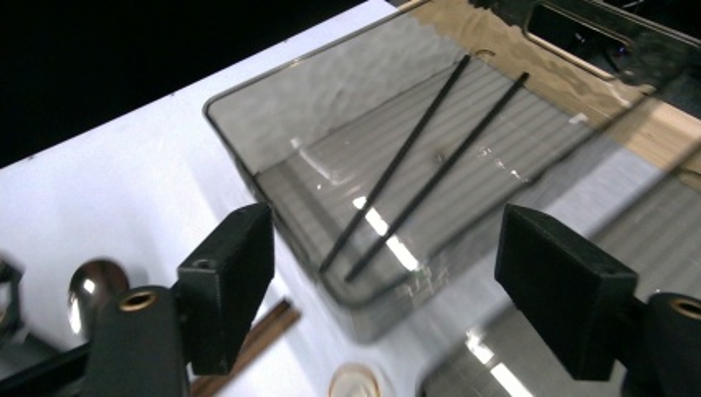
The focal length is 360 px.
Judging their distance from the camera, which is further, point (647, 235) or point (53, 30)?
point (53, 30)

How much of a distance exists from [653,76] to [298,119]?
0.240 m

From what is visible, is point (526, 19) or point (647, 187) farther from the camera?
point (526, 19)

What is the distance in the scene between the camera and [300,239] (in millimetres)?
244

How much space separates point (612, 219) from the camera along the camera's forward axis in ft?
0.761

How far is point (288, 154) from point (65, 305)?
7.08 inches

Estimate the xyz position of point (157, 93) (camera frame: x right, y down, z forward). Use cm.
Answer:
(-20.2, -11.0, 37.6)

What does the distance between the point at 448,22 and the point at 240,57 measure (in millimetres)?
235

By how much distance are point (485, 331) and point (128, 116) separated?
1.128ft

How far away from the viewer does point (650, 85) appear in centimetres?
23.7

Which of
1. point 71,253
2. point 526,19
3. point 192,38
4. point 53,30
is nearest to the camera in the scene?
point 71,253

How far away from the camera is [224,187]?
0.905ft

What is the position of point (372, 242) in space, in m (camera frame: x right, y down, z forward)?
(0.015, 0.029, 0.236)

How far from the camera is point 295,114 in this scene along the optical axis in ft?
0.855

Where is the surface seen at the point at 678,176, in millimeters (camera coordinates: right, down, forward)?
(226, -15, 245)

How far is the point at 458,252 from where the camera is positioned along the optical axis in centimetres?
17.0

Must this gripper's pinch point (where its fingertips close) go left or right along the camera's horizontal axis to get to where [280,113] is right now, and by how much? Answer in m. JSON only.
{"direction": "left", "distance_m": 0.058}

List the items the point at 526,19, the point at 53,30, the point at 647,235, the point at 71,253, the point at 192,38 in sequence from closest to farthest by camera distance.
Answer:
1. the point at 647,235
2. the point at 71,253
3. the point at 526,19
4. the point at 53,30
5. the point at 192,38

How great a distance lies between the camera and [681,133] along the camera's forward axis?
0.811ft

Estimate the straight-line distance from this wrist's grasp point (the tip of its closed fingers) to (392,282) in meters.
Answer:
0.042

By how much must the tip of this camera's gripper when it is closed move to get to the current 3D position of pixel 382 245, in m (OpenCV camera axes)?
(0.012, 0.024, 0.122)

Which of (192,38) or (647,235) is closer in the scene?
(647,235)

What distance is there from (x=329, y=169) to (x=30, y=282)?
0.220 metres

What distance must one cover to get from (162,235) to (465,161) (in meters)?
0.226

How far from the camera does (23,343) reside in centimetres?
15.0

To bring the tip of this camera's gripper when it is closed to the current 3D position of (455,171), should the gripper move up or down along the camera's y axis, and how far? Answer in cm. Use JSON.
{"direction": "up", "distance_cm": 2.6}

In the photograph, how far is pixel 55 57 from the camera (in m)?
0.324
